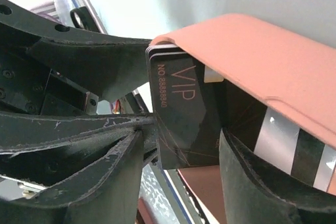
the tray located at x=311, y=88 left-right relation to gripper: right
the black credit card located at x=182, y=109 fingertip range (m): 0.02
